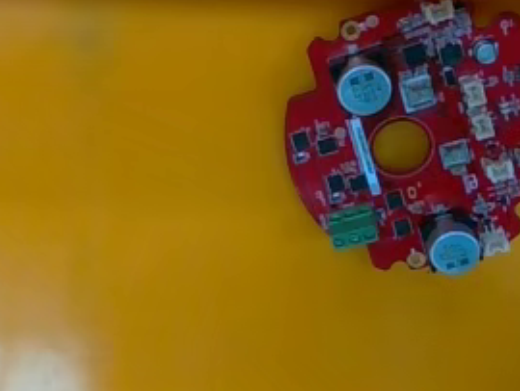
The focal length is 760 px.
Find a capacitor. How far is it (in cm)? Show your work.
Pixel: (361, 85)
Opposite edges: (350, 113), (378, 65)
Apparent span = √((378 − 350)² + (113 − 65)²) = 56 px
Real span ≈ 1.6 cm
Depth = focal length × real span / apparent span = 760 × 1.6 / 56 = 21.7 cm
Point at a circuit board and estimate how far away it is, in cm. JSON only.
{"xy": [495, 116], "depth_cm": 24.0}
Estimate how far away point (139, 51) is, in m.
0.243
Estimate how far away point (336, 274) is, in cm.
27.4
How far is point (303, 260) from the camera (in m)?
0.272
